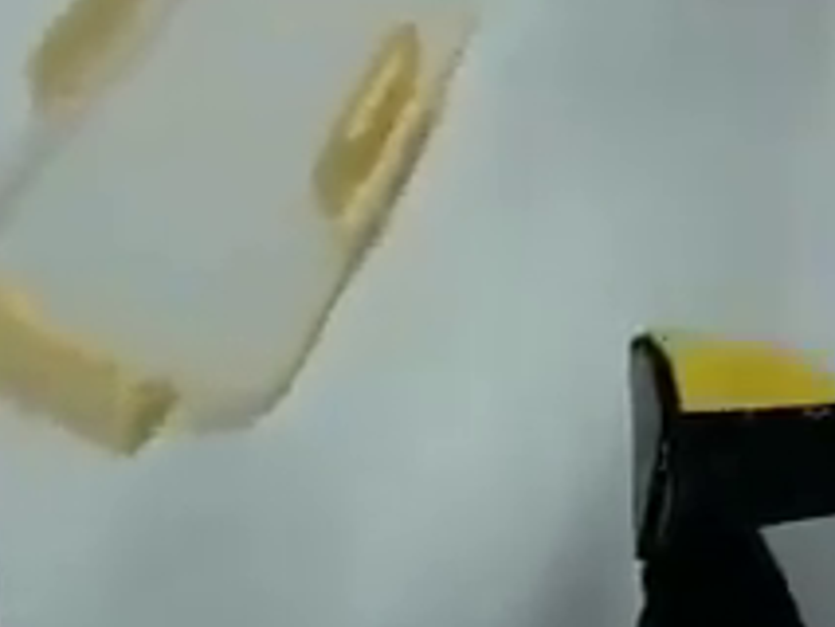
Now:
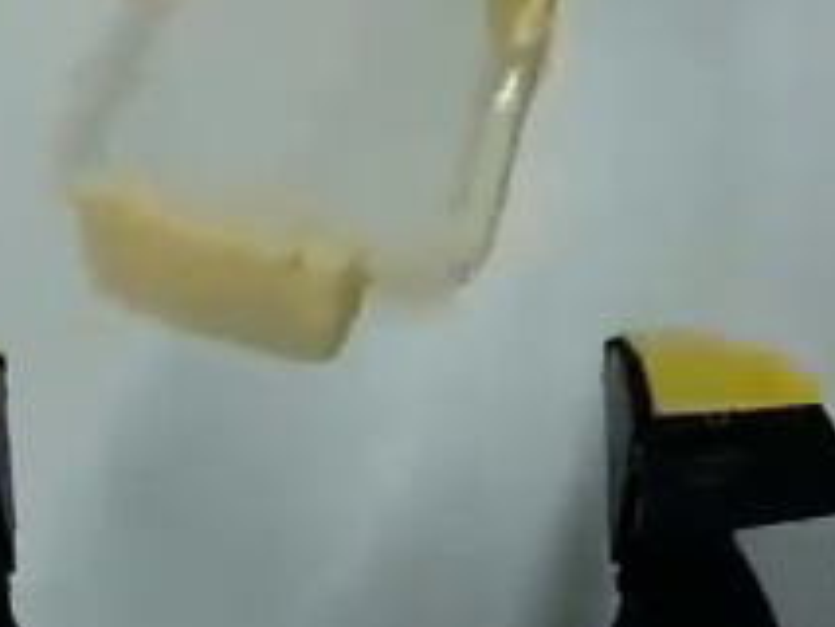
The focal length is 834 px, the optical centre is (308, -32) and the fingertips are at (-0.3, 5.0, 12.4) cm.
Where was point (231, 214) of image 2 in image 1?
[76, 319]
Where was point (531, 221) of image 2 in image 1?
[327, 375]
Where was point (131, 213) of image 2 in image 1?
out of view
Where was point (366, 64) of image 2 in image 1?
[219, 215]
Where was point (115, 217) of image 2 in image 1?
out of view
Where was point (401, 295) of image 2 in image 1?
[204, 415]
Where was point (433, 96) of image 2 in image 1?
[256, 255]
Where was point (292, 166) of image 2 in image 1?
[137, 289]
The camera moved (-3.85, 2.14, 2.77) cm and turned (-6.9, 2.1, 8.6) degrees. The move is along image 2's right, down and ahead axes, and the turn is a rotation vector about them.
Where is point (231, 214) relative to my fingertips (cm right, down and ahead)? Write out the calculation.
Match in image 1: (76, 319)
Lens distortion: too large to triangulate
Depth ≈ 18.6 cm
Right of the camera ≈ -1.8 cm
Down from the camera ≈ 5.7 cm
Offset = (right, down, depth) - fingertips = (-1.8, 5.7, 18.6) - (-0.3, 5.0, 12.4) = (-1.5, 0.7, 6.2) cm
Between the fingers? no
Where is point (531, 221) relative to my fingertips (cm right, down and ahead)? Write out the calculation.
Match in image 1: (327, 375)
Lens distortion: large, but it has little effect on this depth
Corrected for the turn = (327, 375) rotated by (6.9, -2.1, -8.6) degrees = (347, 252)
Disparity in x = 347 - 531 = -184 px
Pixels from centre = 347 - 308 = 39 px
Depth = (focal length × move right - pixels from centre × move ahead) / disparity = (834 × (-3.85) - 39 × 2.77) / (-184) = (-3210.9 - 108.03) / (-184) = -3318.93 / (-184) = 18.0 cm
Right of the camera ≈ 5.1 cm
Down from the camera ≈ 5.8 cm
Offset = (right, down, depth) - fingertips = (5.1, 5.8, 18.0) - (-0.3, 5.0, 12.4) = (5.4, 0.8, 5.6) cm
Between the fingers? no
